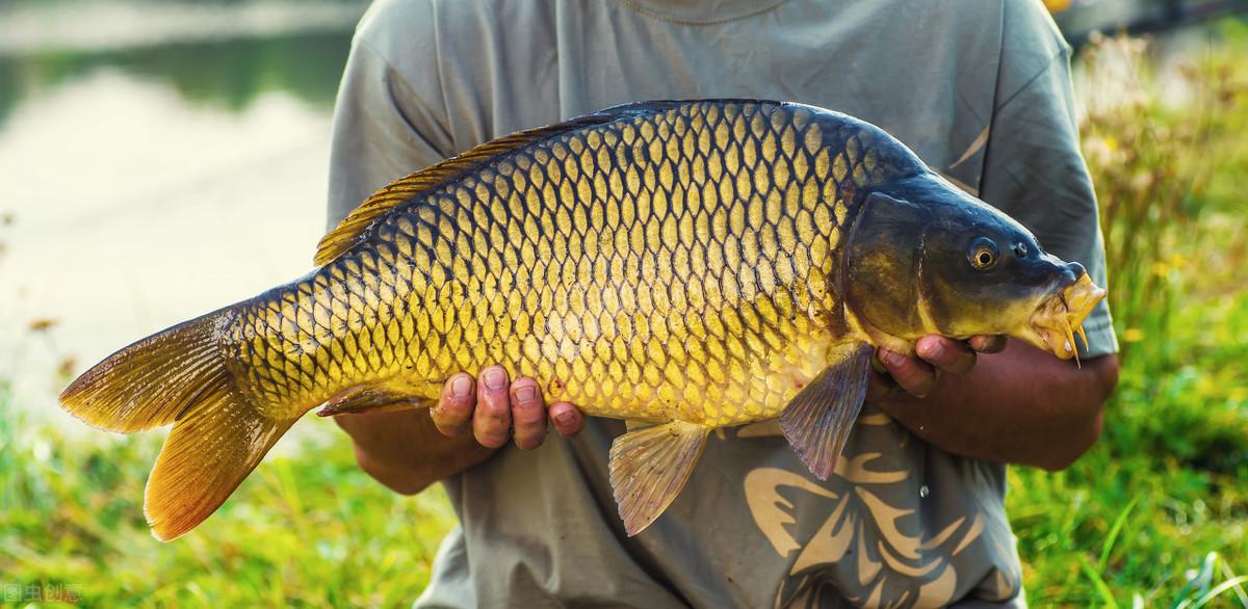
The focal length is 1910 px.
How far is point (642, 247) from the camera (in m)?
1.051
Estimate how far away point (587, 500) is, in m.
1.225
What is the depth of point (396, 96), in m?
1.253
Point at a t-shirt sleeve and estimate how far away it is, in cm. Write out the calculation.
Position in the image: (1047, 178)
Edge pixels: (1007, 57), (1099, 354)
Apparent size = √((1099 - 1007)² + (354 - 57)²) = 311 px
True size ≈ 20.0 cm
Depth = focal length · true size / apparent size = 1910 · 20.0 / 311 = 122.8 cm
